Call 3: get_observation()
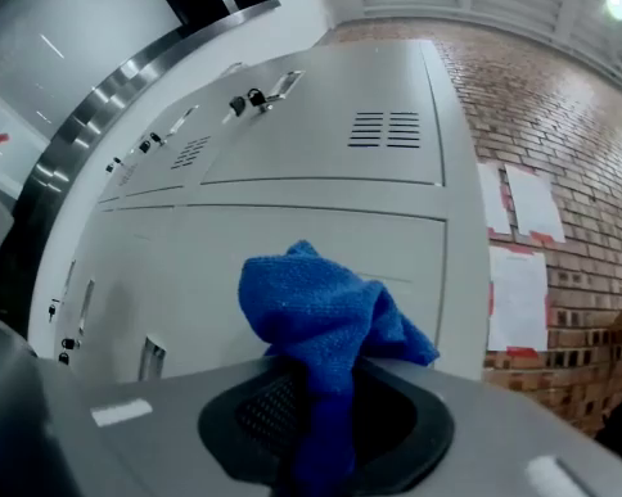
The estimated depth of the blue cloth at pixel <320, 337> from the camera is 7.4 cm.
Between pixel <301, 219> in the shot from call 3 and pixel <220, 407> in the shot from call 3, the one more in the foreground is pixel <220, 407> in the shot from call 3.
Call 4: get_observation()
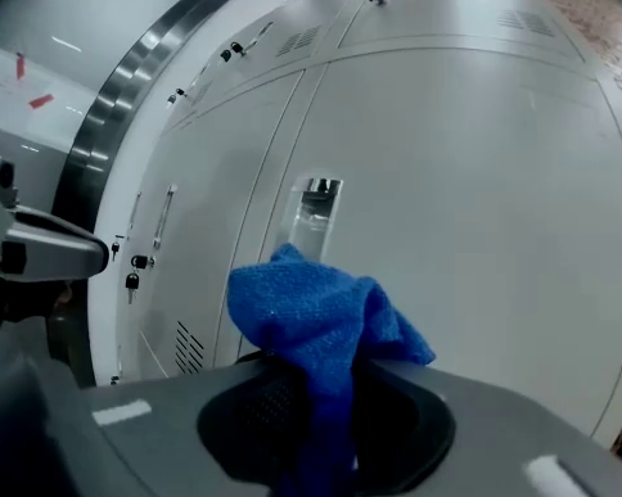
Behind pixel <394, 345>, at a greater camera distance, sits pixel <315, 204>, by 5.4 cm.
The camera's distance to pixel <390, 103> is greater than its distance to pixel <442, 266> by 3.2 cm.
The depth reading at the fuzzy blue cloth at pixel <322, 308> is 7.5 cm.
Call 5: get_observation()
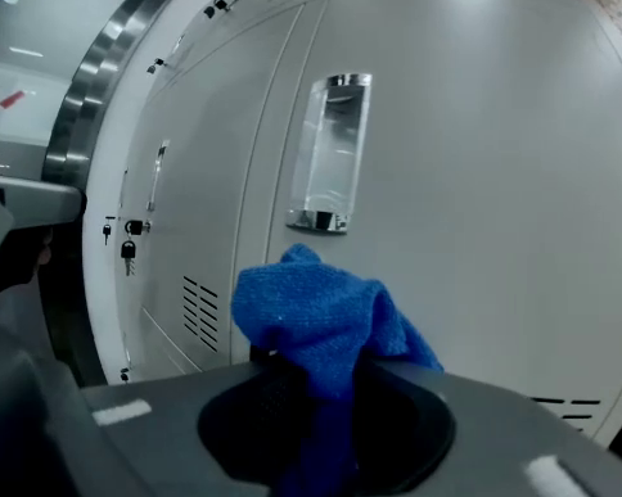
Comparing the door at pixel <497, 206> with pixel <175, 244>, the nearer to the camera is the door at pixel <497, 206>.
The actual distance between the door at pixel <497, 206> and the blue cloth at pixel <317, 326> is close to 9.5 cm.
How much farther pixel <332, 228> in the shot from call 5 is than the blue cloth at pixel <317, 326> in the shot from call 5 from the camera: 3.4 cm.
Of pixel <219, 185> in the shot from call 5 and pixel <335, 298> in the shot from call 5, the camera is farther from pixel <219, 185> in the shot from call 5.
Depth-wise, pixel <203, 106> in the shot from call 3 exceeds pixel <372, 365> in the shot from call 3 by 30.0 cm.
